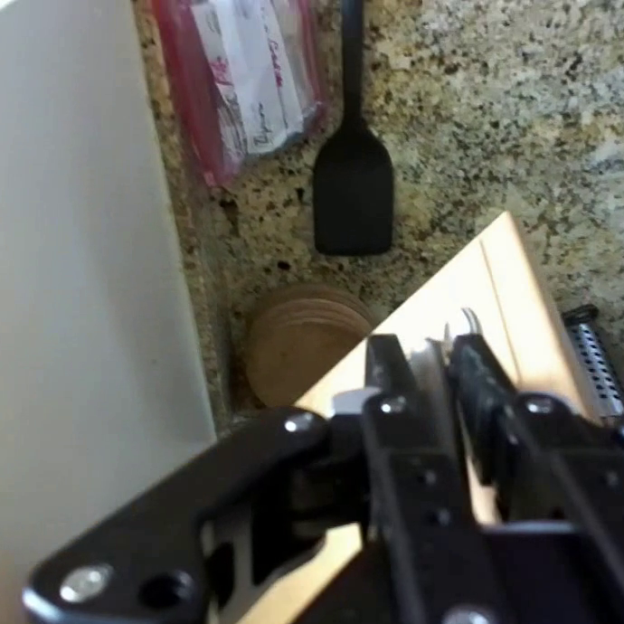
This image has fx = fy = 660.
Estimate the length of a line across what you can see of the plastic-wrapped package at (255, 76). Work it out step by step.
Real size ≈ 15.6 cm
Edges: (173, 95), (316, 63)
Size in pixels = √((316 - 173)² + (95 - 63)²) = 147 px
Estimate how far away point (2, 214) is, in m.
0.389
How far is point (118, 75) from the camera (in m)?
0.586
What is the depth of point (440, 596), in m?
0.073
